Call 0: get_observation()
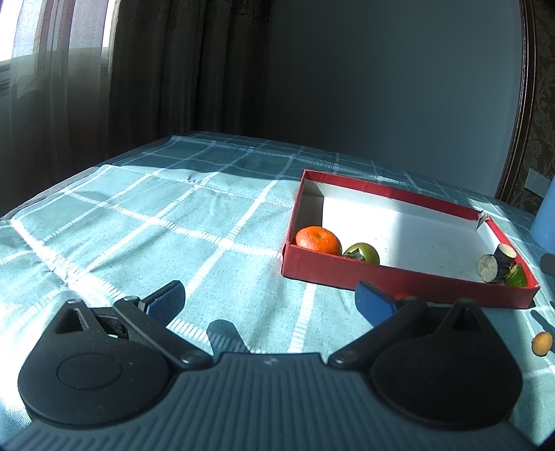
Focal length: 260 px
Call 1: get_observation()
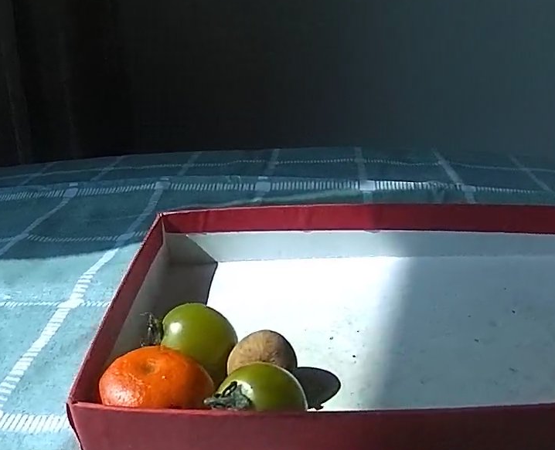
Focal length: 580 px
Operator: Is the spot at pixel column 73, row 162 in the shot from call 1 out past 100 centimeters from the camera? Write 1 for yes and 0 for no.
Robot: 0
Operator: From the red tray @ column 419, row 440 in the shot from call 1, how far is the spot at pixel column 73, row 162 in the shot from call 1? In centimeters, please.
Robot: Estimated: 57.7 centimeters.
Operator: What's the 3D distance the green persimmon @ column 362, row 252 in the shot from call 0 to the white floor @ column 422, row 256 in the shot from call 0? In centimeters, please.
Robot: It comes to 11.8 centimeters.
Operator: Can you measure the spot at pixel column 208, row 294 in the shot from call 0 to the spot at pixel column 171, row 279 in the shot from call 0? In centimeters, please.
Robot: My estimate is 3.5 centimeters.
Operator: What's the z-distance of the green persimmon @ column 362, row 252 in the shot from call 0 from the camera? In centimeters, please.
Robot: Its depth is about 20.3 centimeters.
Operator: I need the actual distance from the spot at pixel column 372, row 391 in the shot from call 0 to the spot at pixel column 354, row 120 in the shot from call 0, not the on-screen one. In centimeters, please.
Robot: Just about 123.5 centimeters.
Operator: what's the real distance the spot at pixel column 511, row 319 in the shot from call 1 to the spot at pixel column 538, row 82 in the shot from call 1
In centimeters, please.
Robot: roughly 93.8 centimeters
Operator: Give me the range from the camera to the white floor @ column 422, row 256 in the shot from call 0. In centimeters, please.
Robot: It's 26.3 centimeters away.
